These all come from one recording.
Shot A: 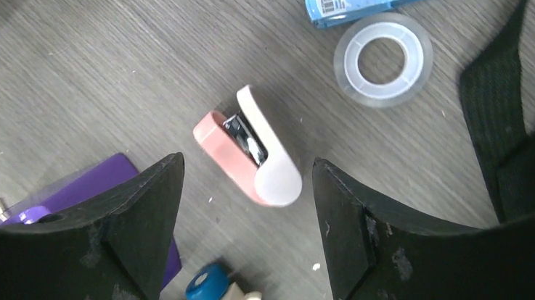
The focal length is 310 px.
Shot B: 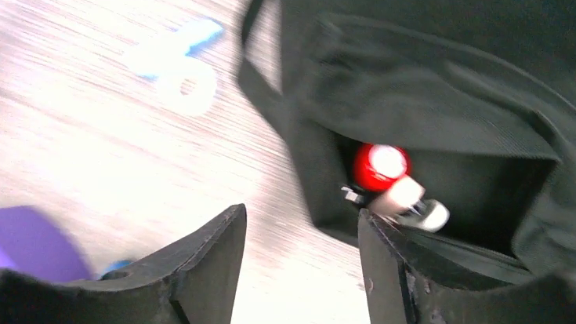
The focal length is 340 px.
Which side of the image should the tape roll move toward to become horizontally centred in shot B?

right

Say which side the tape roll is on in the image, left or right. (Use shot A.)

right

